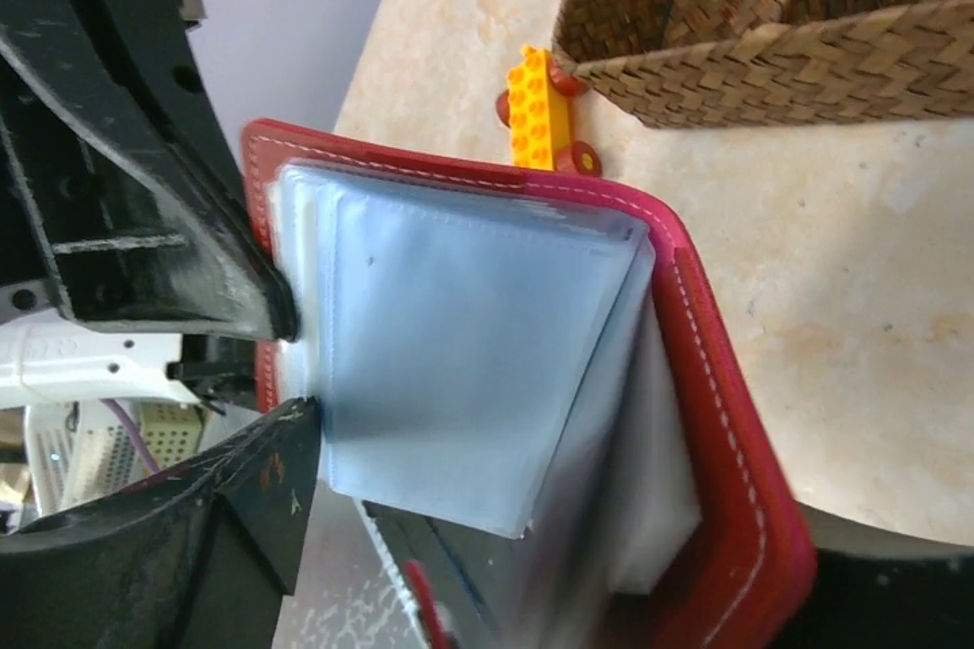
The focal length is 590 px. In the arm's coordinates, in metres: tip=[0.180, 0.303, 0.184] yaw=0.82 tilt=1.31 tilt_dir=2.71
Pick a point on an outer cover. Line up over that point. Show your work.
Outer cover: pixel (729, 594)
Spot straight below the gripper: (755, 448)
Offset right in the picture ~ 0.077 m (measured in the arm's xy plane; from this camera angle, the point appears left of the landing spot)
Offset up in the picture ~ -0.034 m
Picture right, in the arm's axes = (cos(yaw), sin(yaw)) = (cos(0.82), sin(0.82)) = (0.682, 0.731)
Picture up, in the arm's axes = (-sin(yaw), cos(yaw)) = (-0.731, 0.682)
Move = offset right * picture right + offset up * picture up = 0.077 * (0.682, 0.731) + (-0.034) * (-0.731, 0.682) = (0.077, 0.033) m
Target = tip + move = (0.180, 0.303) + (0.077, 0.033) = (0.257, 0.336) m
Distance to move = sqrt(0.077**2 + 0.033**2) = 0.084 m
Lined up to begin with (within 0.02 m)? 0.084 >= 0.02, so no
